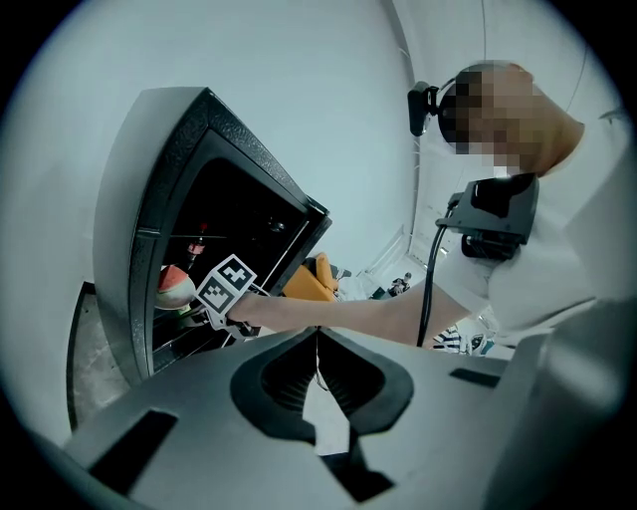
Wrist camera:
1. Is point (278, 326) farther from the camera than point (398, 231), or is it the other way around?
Point (398, 231).
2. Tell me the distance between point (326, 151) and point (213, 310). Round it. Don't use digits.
Forty-eight inches.
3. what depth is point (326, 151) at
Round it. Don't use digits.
Forty inches.
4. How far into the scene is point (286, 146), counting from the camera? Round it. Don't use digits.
Thirty-two inches.
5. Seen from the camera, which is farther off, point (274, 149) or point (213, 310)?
Point (274, 149).
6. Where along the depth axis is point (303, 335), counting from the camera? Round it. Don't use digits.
Four inches.
